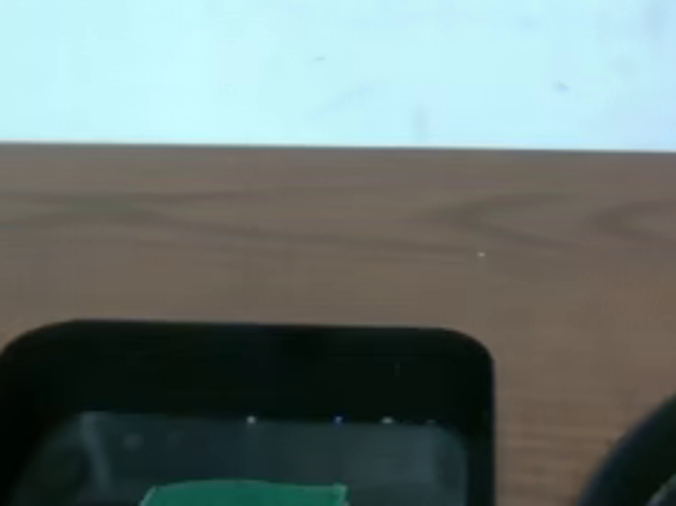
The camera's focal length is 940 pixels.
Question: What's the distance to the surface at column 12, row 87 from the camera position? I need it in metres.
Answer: 0.623 metres.

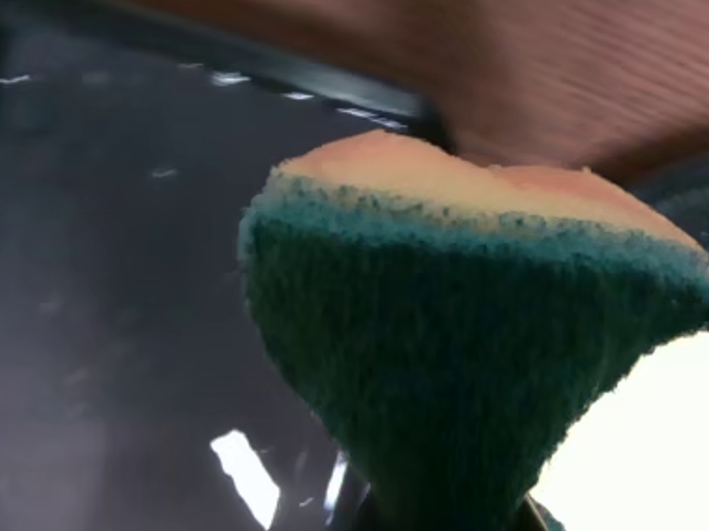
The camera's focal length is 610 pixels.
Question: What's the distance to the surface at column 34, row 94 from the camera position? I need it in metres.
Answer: 0.259 metres.

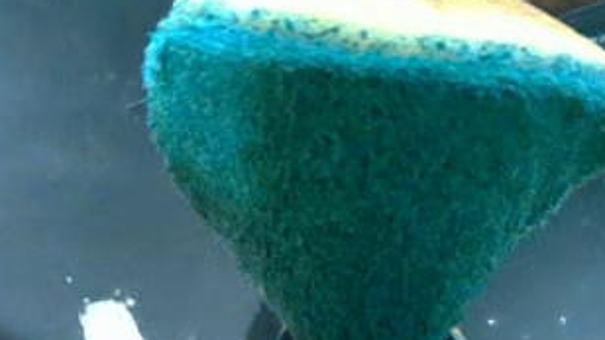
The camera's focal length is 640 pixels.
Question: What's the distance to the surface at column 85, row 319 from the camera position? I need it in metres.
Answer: 0.299 metres.

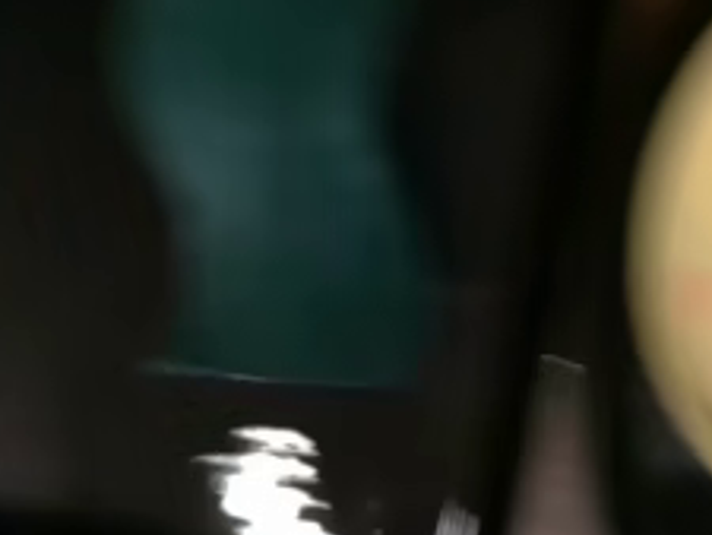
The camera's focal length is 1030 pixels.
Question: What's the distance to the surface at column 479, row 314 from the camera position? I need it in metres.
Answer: 0.299 metres.

